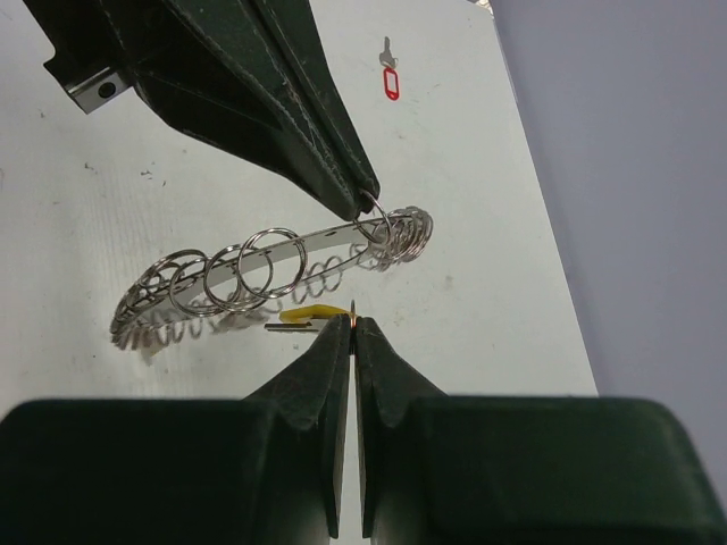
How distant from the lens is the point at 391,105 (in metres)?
0.578

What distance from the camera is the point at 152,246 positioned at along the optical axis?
36.9 cm

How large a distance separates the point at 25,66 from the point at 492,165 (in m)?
0.561

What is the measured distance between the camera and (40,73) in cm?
35.6

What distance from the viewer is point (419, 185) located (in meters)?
0.568

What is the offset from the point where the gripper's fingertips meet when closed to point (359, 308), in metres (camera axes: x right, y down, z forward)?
(0.001, 0.020, 0.317)

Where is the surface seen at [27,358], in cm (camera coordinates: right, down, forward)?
(-22.9, 6.0, 30.3)

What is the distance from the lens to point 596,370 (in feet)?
2.226

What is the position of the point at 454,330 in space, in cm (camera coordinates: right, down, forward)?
(11.2, 7.2, 53.4)

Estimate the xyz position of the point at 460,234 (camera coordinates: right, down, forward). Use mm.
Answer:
(130, -48, 587)

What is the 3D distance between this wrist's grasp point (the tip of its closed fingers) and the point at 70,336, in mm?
270

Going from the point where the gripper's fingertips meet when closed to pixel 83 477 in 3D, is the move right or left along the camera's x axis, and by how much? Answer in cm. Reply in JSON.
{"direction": "left", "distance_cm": 1.6}

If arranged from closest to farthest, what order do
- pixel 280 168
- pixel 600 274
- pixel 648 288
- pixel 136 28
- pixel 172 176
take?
1. pixel 136 28
2. pixel 280 168
3. pixel 172 176
4. pixel 648 288
5. pixel 600 274

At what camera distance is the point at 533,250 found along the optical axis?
2.191 feet

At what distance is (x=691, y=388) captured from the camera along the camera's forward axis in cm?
57.8

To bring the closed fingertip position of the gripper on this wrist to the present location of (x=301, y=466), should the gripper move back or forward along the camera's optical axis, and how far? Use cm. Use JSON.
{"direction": "back", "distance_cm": 10.0}

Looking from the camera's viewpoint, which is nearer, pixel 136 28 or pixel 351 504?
pixel 136 28

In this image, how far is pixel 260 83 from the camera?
0.380ft

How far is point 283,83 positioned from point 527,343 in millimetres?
563

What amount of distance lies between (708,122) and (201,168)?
60.3 cm

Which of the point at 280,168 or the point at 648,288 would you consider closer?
the point at 280,168

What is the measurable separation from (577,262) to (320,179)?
2.175 ft

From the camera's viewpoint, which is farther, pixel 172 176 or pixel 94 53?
pixel 172 176

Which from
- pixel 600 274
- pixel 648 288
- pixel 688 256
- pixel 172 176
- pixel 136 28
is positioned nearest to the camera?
pixel 136 28

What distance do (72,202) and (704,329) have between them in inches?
27.90

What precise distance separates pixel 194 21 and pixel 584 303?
0.712 m

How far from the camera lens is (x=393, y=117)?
1.887 feet
